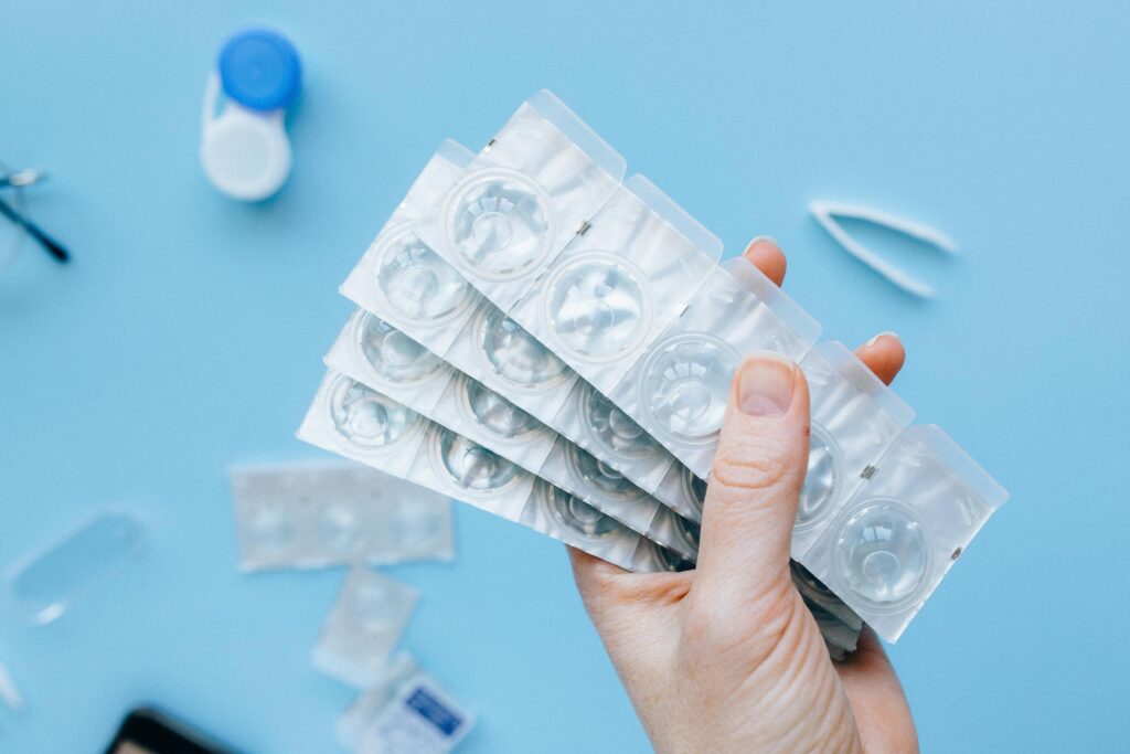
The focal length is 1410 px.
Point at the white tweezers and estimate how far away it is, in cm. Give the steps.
Pixel: (886, 222)
Opposite edges: (808, 204), (955, 253)
Apparent size = √((955 − 808)² + (253 − 204)²) = 155 px
True size ≈ 4.8 cm
Depth = focal length × true size ÷ apparent size = 1410 × 4.8 ÷ 155 = 43.7 cm
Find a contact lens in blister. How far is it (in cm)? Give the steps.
Pixel: (882, 554)
Opposite edges: (881, 607), (882, 500)
Apparent size = √((882 − 881)² + (607 − 500)²) = 107 px
True size ≈ 2.4 cm
Depth = focal length × true size ÷ apparent size = 1410 × 2.4 ÷ 107 = 31.6 cm
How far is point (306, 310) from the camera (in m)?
0.442
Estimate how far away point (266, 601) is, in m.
0.467
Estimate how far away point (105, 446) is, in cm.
45.5
